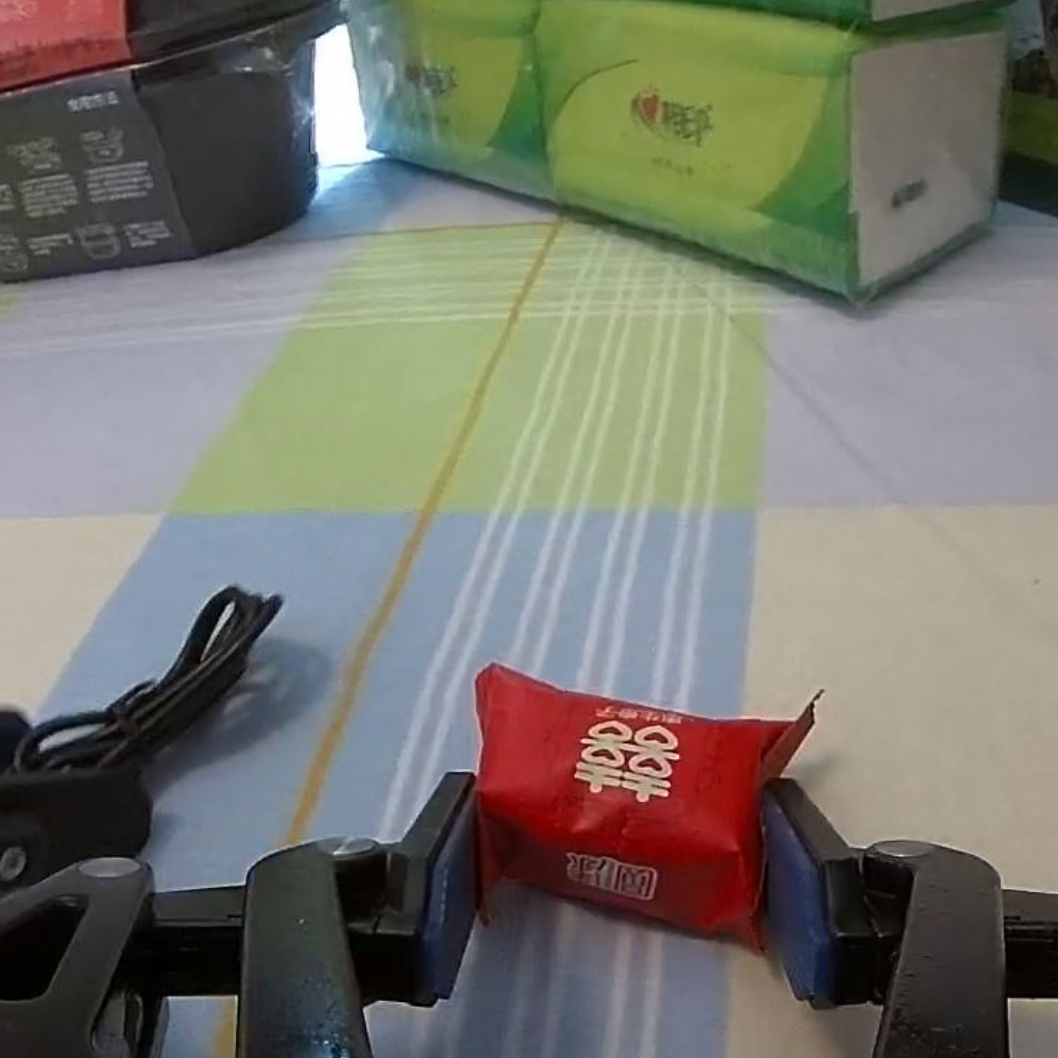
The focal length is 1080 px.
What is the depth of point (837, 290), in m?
0.302
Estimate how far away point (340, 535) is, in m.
0.241
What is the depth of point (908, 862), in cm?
9.5
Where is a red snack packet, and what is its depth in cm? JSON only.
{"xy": [618, 805], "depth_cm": 13.1}
